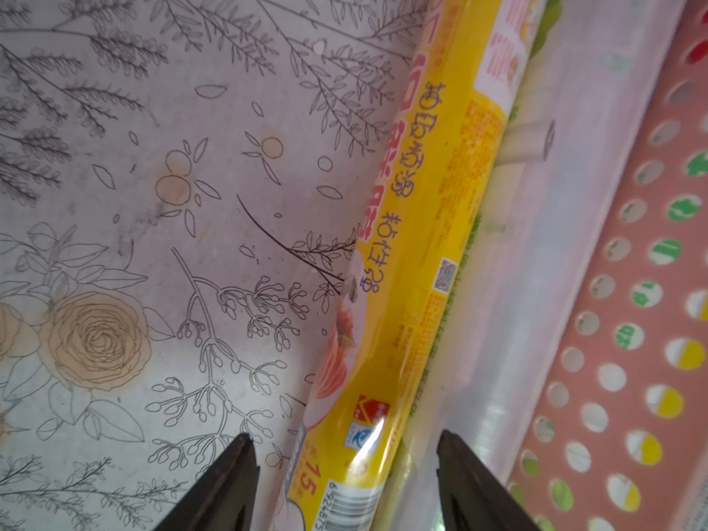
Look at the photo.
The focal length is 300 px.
More than 2.5 inches between the camera and point column 528, row 241?
1. No
2. Yes
=> 2.
More than 10 inches between the camera and point column 225, row 323?
1. Yes
2. No
=> 2.
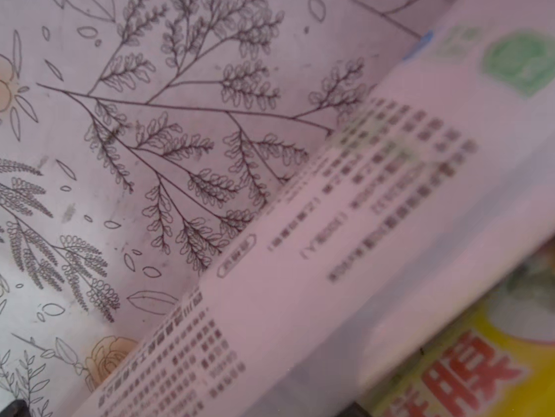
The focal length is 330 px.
More than 7 inches between the camera and point column 142, row 81?
1. Yes
2. No
=> 2.
More than 3.1 inches between the camera and point column 274, row 54?
1. No
2. Yes
=> 2.
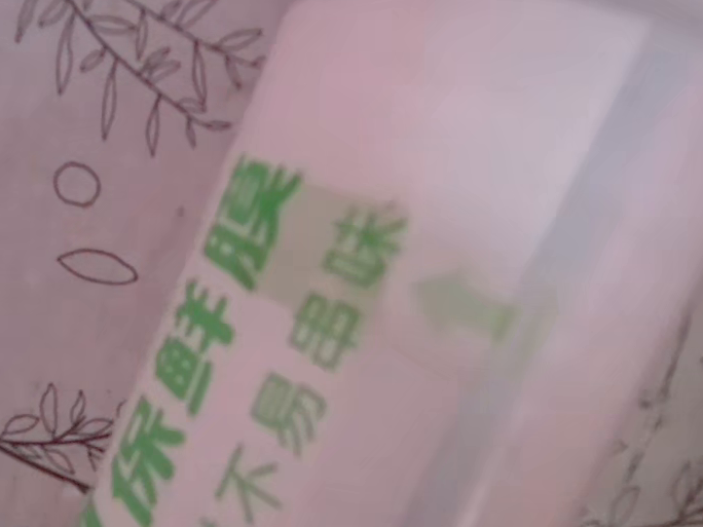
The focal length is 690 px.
More than 8 inches between the camera and point column 702, row 347?
1. Yes
2. No
=> 2.
More than 6 inches between the camera and point column 196, row 134?
1. Yes
2. No
=> 2.
